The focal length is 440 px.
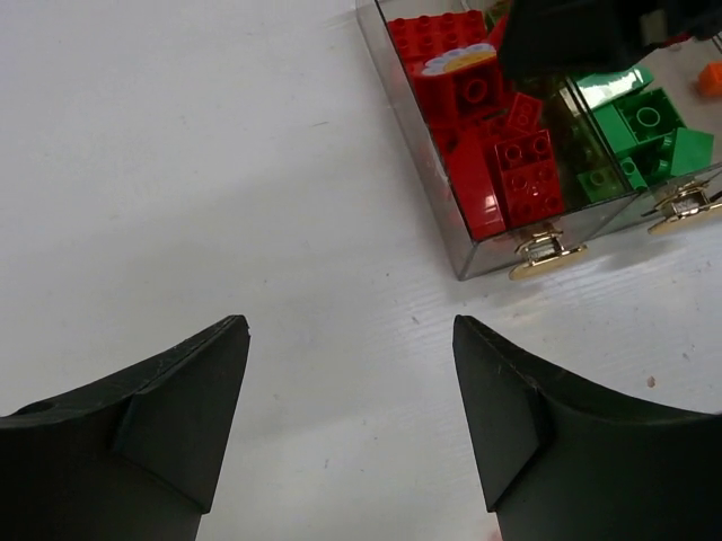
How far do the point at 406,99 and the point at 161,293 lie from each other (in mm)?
188

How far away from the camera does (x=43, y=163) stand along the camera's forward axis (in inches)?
11.94

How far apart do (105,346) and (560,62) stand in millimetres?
280

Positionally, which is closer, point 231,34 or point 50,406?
point 50,406

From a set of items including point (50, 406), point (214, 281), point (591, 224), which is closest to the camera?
point (50, 406)

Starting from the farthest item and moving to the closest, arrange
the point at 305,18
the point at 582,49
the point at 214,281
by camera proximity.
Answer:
1. the point at 305,18
2. the point at 214,281
3. the point at 582,49

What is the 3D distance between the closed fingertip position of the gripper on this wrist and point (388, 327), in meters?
0.11

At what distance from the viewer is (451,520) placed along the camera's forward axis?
223 mm

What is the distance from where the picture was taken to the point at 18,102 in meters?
0.32

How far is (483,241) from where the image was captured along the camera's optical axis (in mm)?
205

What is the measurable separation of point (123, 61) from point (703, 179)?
0.38 metres

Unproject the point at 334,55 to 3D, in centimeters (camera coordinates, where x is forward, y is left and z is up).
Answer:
(31.2, 2.1, 15.7)

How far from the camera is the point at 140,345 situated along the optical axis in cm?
26.2

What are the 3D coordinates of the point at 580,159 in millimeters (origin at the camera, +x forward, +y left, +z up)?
(254, -125, 68)

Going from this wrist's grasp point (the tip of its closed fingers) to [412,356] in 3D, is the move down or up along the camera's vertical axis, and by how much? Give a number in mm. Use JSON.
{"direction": "down", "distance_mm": 29}

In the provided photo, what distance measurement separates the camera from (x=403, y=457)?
0.23m

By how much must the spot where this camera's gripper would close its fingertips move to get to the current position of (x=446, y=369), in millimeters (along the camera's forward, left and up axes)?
(95, -51, -35)

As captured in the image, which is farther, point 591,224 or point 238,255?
point 238,255

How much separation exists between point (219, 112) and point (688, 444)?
321 mm

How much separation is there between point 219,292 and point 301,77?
6.36 inches

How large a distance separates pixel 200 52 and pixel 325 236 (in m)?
0.18

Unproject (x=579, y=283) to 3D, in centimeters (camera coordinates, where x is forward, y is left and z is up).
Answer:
(25.3, -12.4, -0.4)

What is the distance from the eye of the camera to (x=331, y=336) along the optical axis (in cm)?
25.5

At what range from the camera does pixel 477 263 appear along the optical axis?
233 millimetres

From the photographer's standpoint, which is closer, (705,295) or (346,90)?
(705,295)

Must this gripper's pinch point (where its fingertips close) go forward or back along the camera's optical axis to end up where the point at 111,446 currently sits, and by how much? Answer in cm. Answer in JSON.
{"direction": "back", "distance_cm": 7.8}

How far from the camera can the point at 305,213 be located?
279 millimetres
